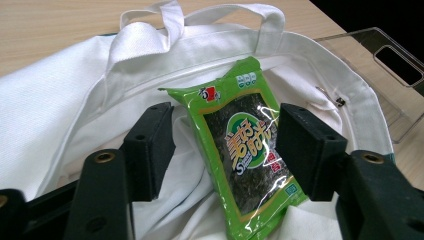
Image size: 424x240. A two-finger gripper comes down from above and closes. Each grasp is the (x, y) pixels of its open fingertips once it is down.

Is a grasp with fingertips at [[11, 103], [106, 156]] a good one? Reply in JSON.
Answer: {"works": false, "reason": "off_balance"}

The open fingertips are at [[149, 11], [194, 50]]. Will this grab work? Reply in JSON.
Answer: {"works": false, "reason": "slips"}

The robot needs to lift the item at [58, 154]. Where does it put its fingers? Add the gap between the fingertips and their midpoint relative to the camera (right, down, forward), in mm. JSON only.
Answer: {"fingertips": [[88, 40], [159, 92]], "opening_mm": 60, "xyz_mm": [-63, -38, 156]}

